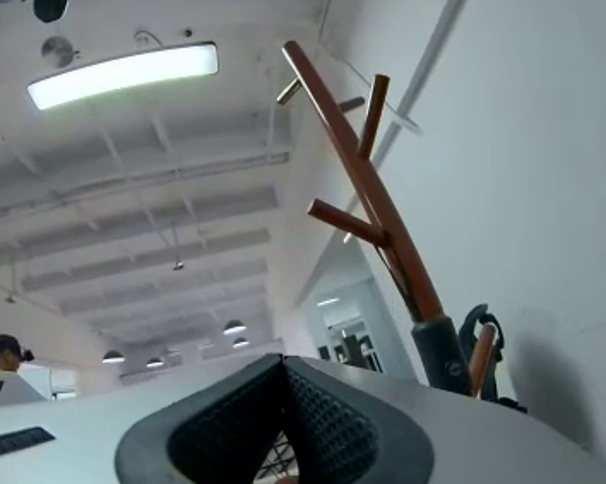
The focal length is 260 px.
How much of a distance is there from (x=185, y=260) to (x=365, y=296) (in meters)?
3.159

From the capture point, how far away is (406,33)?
2.949 ft

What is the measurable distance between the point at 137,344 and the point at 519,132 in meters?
6.392

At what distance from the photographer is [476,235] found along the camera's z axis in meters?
0.952

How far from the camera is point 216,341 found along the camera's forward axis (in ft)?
16.827

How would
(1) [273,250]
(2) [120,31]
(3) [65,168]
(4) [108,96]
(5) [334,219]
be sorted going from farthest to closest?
(1) [273,250], (3) [65,168], (4) [108,96], (2) [120,31], (5) [334,219]

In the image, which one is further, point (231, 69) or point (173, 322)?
point (173, 322)

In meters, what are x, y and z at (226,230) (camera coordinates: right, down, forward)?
(-1.149, -0.175, 3.787)

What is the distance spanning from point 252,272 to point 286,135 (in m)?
3.113

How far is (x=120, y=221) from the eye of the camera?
2985 millimetres

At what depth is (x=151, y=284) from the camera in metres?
4.486

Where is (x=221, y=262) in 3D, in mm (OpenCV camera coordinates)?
(-1460, 379, 4515)

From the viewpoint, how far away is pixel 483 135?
2.622 feet

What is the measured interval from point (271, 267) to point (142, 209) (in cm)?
267.0

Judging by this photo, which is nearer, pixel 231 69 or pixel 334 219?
pixel 334 219

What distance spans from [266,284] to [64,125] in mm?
4236

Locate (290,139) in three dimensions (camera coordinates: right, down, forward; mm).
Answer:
(-127, -1049, 2508)

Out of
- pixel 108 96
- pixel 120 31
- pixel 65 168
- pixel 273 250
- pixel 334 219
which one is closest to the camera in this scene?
pixel 334 219

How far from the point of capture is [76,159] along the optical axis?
74.16 inches

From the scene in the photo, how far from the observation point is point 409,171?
4.013ft

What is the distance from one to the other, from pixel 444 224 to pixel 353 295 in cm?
359.1

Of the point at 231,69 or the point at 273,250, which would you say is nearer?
the point at 231,69

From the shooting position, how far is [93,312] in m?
4.171
